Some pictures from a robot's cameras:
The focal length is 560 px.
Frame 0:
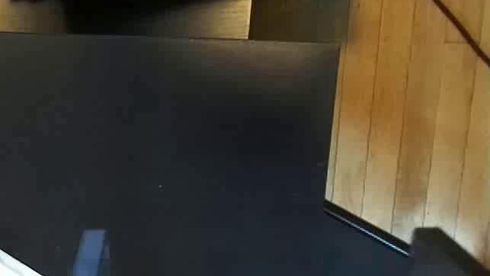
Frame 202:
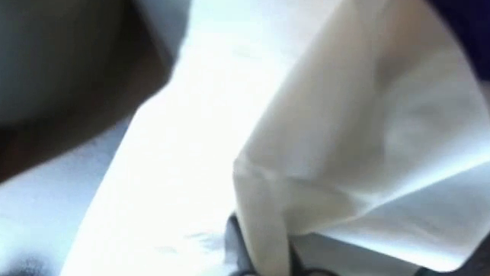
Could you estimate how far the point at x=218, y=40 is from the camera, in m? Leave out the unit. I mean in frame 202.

0.16

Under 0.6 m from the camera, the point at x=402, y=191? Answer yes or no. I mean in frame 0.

No

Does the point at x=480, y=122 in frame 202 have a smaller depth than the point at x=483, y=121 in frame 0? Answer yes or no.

Yes

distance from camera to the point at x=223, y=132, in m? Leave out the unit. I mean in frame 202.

0.17

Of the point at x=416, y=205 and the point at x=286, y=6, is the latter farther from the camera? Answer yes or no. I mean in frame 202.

No

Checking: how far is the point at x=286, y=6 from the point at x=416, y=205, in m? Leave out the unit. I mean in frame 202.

0.08

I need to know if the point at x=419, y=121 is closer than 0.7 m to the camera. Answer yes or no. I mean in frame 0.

No

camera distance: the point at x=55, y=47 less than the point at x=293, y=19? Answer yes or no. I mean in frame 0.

Yes

